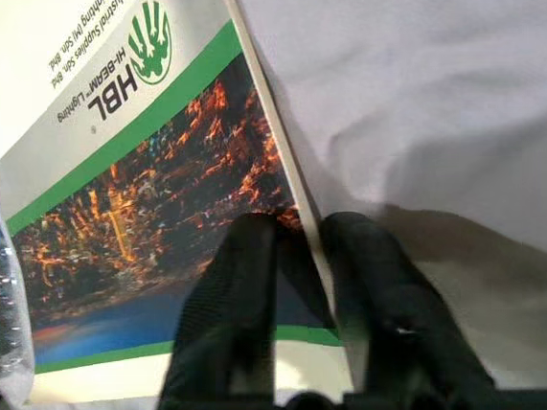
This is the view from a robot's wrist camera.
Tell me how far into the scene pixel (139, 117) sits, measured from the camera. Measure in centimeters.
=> 12.4 cm.
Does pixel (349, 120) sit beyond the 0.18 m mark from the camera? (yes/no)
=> No.
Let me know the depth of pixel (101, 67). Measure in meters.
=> 0.127 m.
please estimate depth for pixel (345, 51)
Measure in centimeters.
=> 8.9 cm.
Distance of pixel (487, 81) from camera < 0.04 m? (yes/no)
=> No.
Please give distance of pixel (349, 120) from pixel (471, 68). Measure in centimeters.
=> 2.8 cm.
